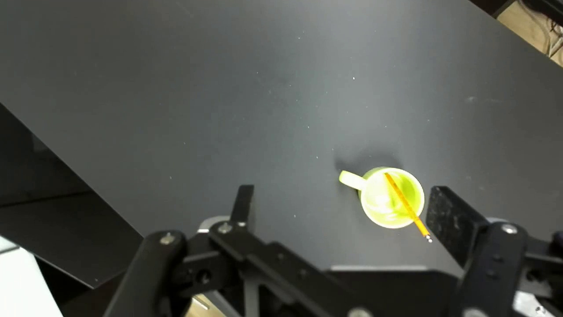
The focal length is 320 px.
### Camera-to-surface at (28,188) range?
[1] 107 centimetres
[2] 76 centimetres
[3] 54 centimetres
[1] 107 centimetres

### I'd like to know the distance between the surface at (131,200) and the surface at (374,46).
[1] 29 centimetres
[2] 101 centimetres
[3] 54 centimetres
[3] 54 centimetres

### Tell which is farther away: the surface at (391,69) or the surface at (463,253).
[1] the surface at (391,69)
[2] the surface at (463,253)
[1] the surface at (391,69)

### Can you tell how far the surface at (314,300) is from the camera?
[1] 4 centimetres
[2] 7 centimetres
[3] 20 centimetres
[4] 12 centimetres
[2] 7 centimetres

### Please estimate how far the surface at (28,188) lies from the surface at (463,253).
[1] 12 centimetres
[2] 60 centimetres
[3] 132 centimetres
[4] 27 centimetres
[3] 132 centimetres

